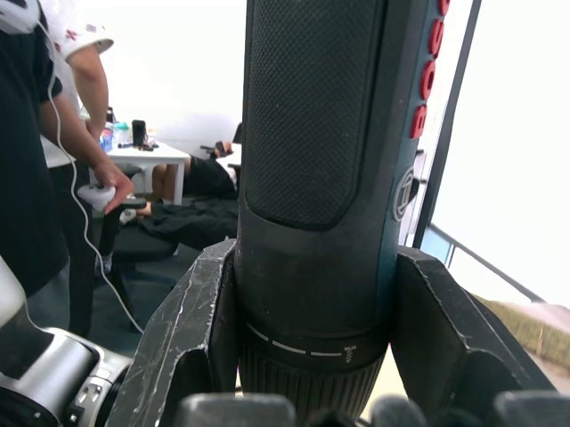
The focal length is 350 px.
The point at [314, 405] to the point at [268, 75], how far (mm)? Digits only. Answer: 73
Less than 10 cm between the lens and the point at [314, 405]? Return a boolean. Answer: True
